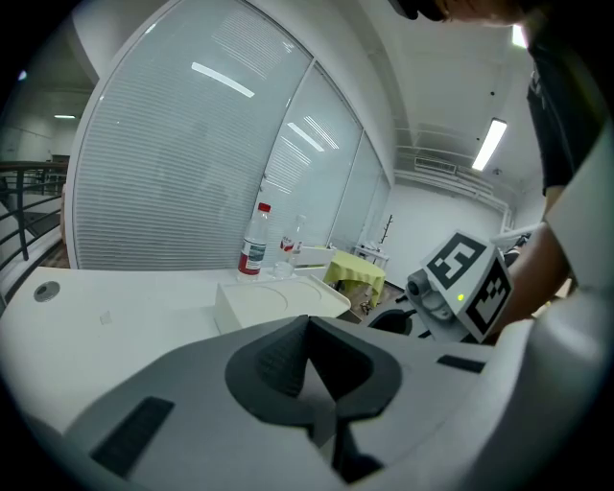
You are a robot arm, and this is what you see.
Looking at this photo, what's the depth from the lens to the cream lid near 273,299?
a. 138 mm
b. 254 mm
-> b.
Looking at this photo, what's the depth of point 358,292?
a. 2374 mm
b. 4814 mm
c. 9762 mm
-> a.
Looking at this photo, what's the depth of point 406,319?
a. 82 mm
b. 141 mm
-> b.
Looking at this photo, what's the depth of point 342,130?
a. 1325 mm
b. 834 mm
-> a.
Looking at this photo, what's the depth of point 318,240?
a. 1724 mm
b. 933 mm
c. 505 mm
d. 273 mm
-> a.
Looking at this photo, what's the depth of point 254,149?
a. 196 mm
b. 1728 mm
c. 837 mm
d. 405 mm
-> c.
